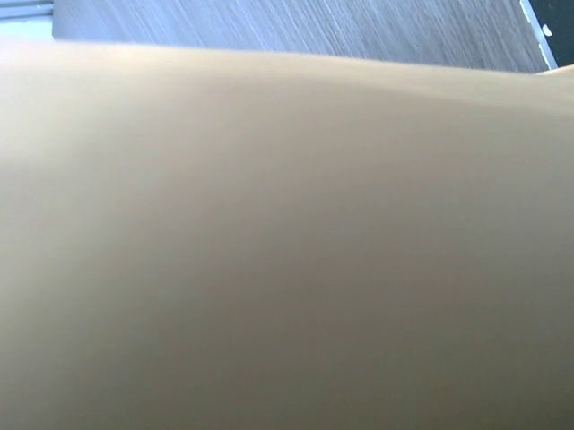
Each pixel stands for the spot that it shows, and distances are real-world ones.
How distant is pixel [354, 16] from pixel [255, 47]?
About 12.0 centimeters
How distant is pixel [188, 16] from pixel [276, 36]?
About 14.0 centimeters
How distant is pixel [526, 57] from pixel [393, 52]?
About 8.9 centimeters
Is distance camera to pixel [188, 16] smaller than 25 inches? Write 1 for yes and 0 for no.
1
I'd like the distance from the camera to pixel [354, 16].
About 27.5 centimeters
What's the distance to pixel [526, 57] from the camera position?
About 21.6 centimeters
